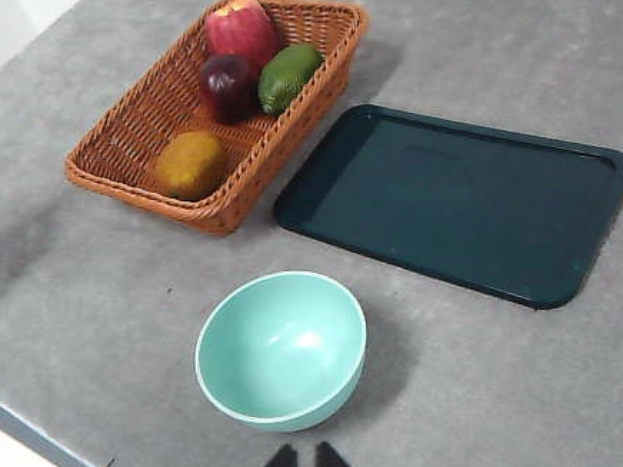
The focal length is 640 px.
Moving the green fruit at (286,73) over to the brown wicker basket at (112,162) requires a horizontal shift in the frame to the left.
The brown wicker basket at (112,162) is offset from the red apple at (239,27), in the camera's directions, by 124 millimetres left, 137 millimetres down and 12 millimetres back.
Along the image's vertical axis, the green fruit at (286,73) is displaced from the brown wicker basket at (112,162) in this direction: up.
